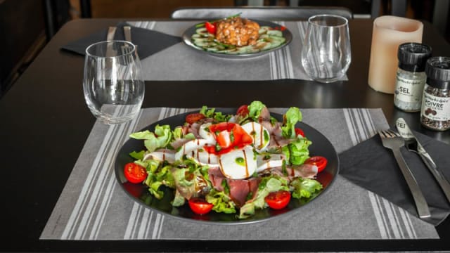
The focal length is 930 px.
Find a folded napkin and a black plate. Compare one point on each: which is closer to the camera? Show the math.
Folded napkin: pixel (138, 38), depth ≈ 159.5 cm
Black plate: pixel (214, 216), depth ≈ 104.0 cm
Comparison: 104.0 < 159.5
Closer to the camera: black plate
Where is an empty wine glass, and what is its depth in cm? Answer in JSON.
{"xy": [113, 81], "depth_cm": 123.1}
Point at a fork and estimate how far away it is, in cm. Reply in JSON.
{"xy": [405, 170], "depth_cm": 113.5}
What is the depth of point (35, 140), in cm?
123.9
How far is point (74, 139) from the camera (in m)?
1.242
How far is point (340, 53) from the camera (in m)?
1.398
